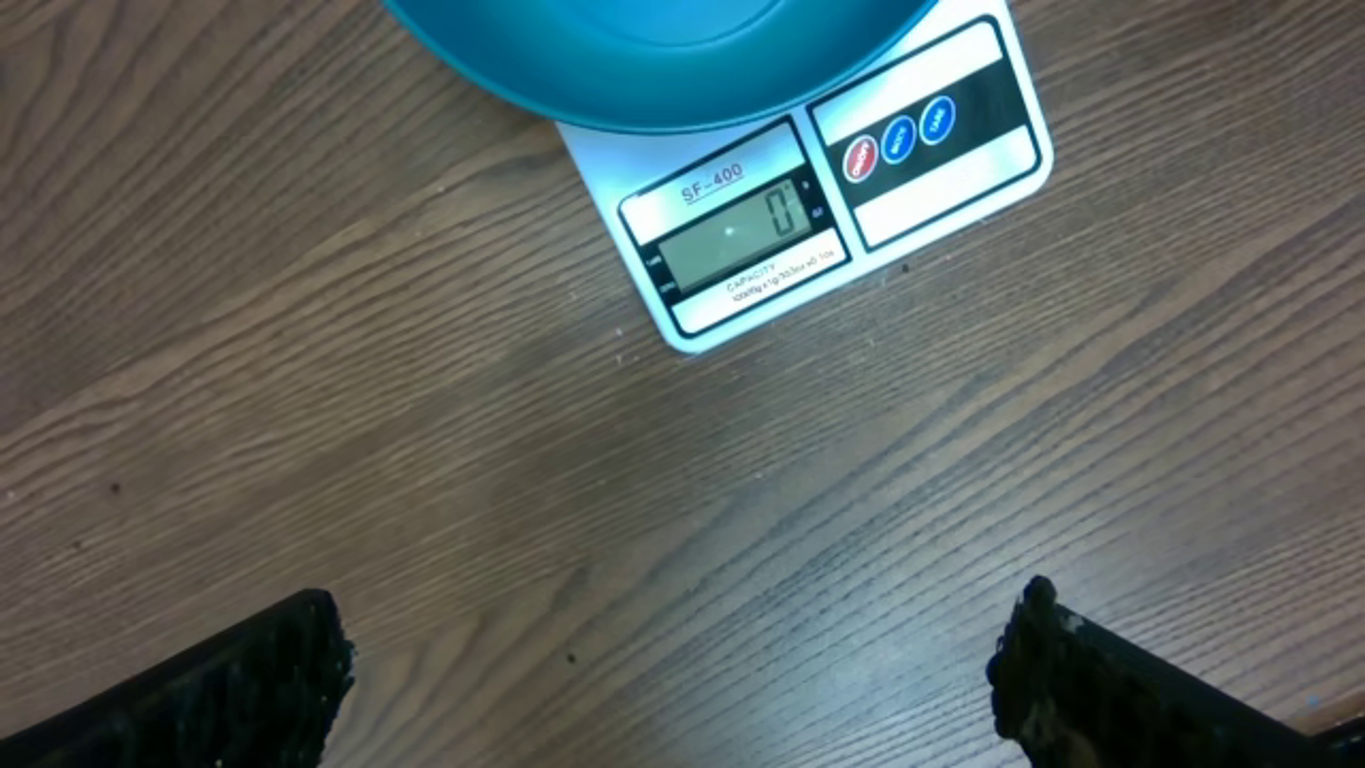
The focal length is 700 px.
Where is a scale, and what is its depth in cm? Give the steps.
Location: (760, 210)
Edges: (617, 242), (1036, 106)
Size in the image = √((1036 − 617)² + (242 − 106)²) = 441 px
Actual size ≈ 15.3 cm
Distance = focal length × actual size ÷ size in the image = 700 × 15.3 ÷ 441 = 24.3 cm
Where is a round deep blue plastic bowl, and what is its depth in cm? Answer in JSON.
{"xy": [619, 65], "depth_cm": 22.3}
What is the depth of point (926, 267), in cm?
26.5
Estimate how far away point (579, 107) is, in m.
0.172
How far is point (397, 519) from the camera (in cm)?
29.1
